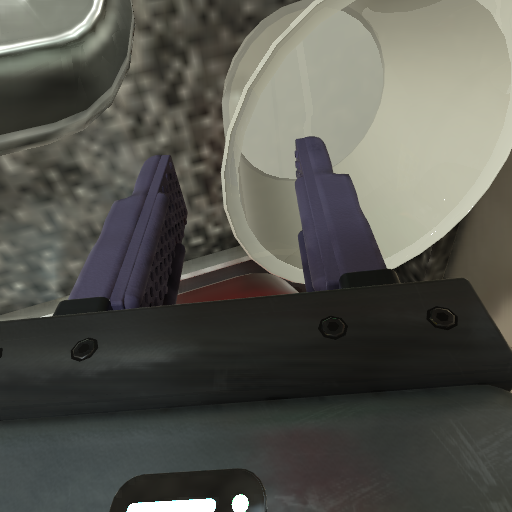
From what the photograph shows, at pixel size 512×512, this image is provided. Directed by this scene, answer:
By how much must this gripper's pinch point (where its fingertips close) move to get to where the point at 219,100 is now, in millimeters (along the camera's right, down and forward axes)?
(-12, -49, 43)

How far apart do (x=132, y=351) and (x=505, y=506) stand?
0.180 ft

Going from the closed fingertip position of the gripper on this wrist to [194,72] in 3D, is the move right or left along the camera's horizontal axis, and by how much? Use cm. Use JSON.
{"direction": "left", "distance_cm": 2.3}

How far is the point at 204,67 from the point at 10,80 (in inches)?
6.90

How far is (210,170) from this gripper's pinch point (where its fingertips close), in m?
0.071

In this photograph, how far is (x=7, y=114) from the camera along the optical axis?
22.4 centimetres

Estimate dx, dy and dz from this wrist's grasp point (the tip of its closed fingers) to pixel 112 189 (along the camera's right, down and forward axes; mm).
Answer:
(-72, -5, 56)

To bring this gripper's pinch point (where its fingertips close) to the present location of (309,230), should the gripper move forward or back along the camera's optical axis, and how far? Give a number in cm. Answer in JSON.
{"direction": "back", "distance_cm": 5.1}

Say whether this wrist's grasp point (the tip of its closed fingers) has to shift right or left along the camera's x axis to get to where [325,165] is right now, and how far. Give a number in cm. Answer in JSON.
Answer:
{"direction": "right", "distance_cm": 3.0}

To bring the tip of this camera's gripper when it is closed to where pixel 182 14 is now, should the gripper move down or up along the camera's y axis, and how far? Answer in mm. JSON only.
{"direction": "up", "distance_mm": 75}

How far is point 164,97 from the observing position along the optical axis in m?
0.184

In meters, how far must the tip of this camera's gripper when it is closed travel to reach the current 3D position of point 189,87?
0.067

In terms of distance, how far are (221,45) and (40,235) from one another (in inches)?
5.56

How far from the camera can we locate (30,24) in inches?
11.76

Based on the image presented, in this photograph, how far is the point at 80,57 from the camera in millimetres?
281

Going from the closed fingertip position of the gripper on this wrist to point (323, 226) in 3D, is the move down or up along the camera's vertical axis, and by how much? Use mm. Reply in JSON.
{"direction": "down", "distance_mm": 24}

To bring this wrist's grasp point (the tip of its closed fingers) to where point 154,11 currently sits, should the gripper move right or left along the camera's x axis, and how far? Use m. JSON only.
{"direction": "left", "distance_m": 0.037}

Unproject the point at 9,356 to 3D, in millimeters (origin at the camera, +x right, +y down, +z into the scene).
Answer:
(-44, 18, 66)

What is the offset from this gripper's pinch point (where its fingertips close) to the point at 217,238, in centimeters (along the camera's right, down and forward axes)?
(-1.8, 2.0, 9.8)

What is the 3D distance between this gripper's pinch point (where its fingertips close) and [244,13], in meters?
0.083
